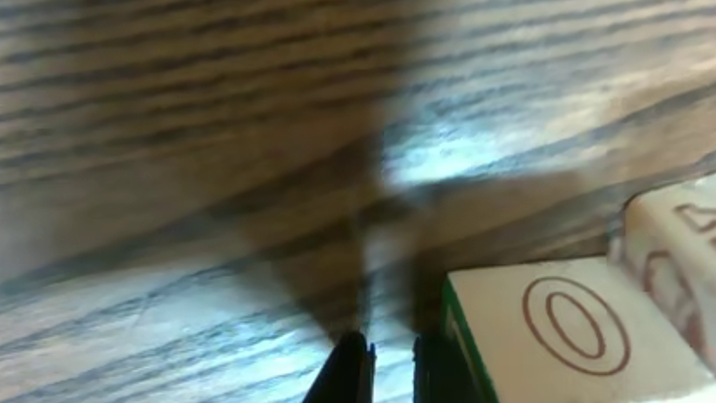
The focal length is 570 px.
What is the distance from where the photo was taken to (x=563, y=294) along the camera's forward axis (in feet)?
0.293

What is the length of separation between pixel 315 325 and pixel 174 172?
3.6 centimetres

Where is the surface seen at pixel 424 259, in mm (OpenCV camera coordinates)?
(11, 9, 93)

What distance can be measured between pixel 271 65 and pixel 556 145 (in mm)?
44

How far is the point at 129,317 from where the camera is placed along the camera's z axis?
0.300 feet

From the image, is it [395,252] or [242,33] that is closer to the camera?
[242,33]

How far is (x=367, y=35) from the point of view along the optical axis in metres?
0.071

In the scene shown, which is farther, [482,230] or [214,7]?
[482,230]

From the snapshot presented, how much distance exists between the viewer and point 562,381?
76 mm

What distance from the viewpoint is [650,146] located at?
0.086m

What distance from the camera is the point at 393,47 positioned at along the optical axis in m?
0.073

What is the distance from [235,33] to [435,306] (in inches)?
2.22

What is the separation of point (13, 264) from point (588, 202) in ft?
0.288

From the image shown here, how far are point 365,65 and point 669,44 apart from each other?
4.4 cm

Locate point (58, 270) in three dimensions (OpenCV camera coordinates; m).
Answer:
(-0.044, 0.010, 0.085)

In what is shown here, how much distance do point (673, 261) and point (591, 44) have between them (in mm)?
34

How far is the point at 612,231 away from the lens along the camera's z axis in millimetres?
95

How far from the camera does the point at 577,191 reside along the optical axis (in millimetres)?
89

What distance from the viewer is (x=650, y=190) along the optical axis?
91 mm

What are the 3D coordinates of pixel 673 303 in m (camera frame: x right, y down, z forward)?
(0.047, 0.015, 0.083)
